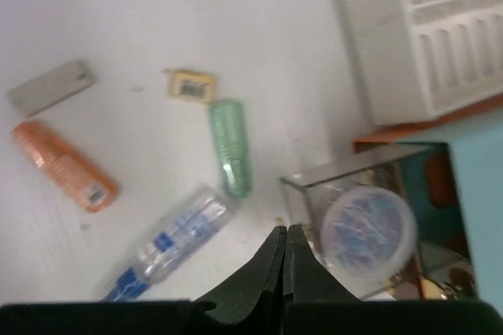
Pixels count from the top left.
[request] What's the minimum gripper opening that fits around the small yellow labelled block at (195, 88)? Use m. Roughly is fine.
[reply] 0.02
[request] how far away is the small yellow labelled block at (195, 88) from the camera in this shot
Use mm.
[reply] 305
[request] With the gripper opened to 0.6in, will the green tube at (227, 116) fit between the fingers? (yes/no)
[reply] No
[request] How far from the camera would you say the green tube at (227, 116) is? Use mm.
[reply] 315
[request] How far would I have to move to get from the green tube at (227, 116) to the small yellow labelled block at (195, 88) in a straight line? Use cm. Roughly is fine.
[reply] 3
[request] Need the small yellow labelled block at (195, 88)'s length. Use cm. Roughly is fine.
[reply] 3
